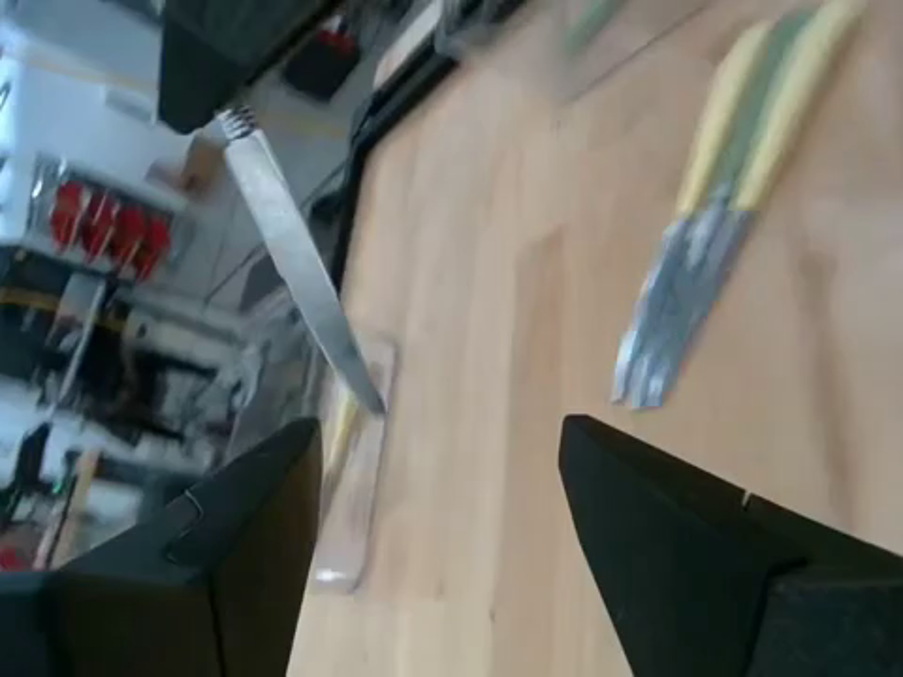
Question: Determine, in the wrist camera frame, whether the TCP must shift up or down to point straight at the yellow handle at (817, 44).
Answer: I'd say up.

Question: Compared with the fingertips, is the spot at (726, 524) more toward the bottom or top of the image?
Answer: The spot at (726, 524) is nearer the bottom of the image than the fingertips.

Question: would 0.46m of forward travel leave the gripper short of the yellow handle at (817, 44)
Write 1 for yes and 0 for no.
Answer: 0

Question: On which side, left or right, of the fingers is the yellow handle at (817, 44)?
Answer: Pretty sure it's right.

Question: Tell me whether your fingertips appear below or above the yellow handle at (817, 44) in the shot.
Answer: In the shot, the fingertips are below the yellow handle at (817, 44).

